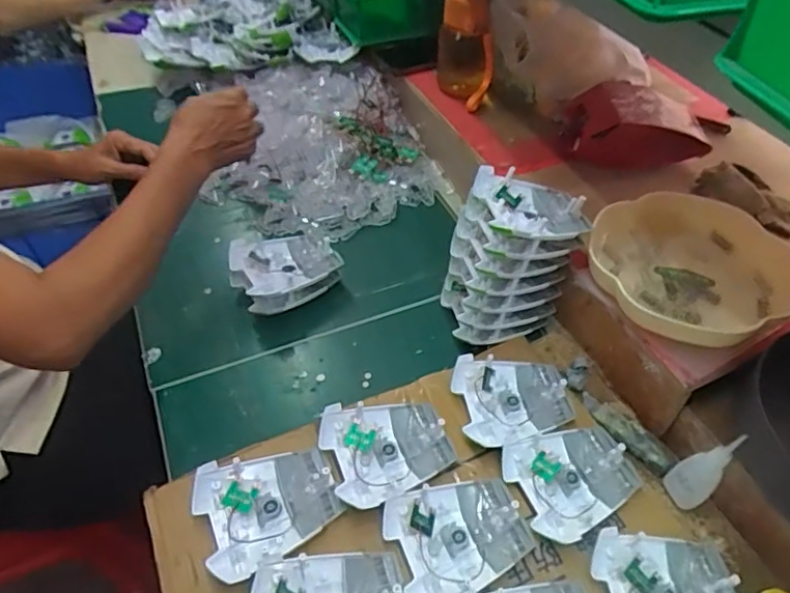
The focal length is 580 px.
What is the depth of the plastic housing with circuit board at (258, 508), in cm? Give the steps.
Edges: (191, 514), (333, 476)
Physical span ≈ 12.1 cm
Apparent span = √((333 − 191)² + (514 − 476)²) = 147 px
Depth = focal length × physical span / apparent span = 580 × 12.1 / 147 = 47.7 cm
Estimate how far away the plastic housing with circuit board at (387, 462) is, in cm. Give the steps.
Edges: (317, 446), (452, 446)
Physical span ≈ 12.1 cm
Apparent span = 452 − 317 = 135 px
Depth = focal length × physical span / apparent span = 580 × 12.1 / 135 = 52.0 cm
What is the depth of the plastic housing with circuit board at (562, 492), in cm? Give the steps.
Edges: (531, 528), (635, 467)
Physical span ≈ 10.7 cm
Apparent span = √((635 − 531)² + (528 − 467)²) = 121 px
Depth = focal length × physical span / apparent span = 580 × 10.7 / 121 = 51.3 cm
